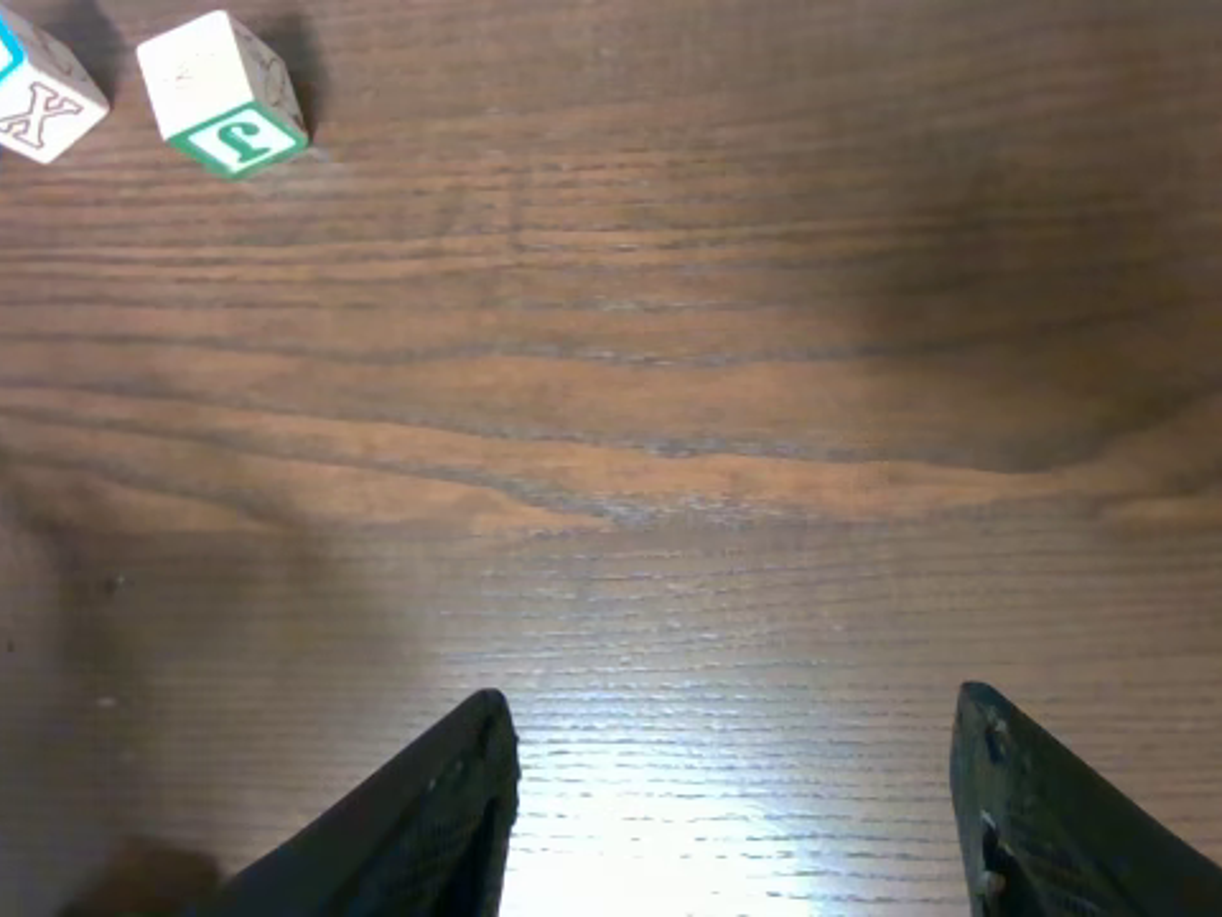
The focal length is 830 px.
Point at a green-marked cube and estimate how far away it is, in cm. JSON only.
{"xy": [212, 75], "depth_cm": 23.3}
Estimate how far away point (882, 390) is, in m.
0.235
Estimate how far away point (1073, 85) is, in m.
0.237
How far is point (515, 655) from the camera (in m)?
0.241
